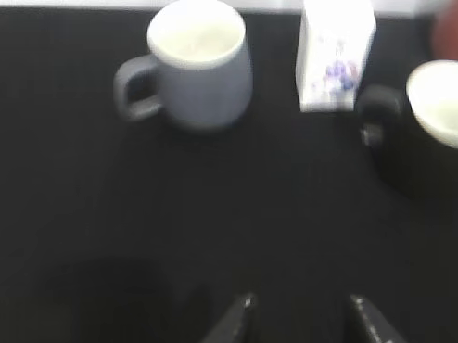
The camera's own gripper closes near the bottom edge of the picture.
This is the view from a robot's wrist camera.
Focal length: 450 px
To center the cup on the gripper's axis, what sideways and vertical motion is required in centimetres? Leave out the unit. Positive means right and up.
(+12.2, +0.5)
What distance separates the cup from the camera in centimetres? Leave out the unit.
36.5
